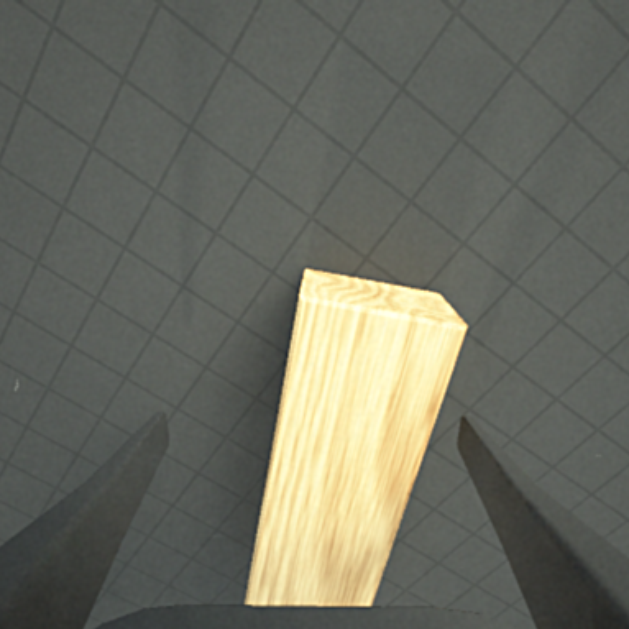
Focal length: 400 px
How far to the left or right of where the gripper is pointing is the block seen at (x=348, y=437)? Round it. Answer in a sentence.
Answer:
The side-to-side move that centers the gripper on the block seen at (x=348, y=437) is 1 cm right.
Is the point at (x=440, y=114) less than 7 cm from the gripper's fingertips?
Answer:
no
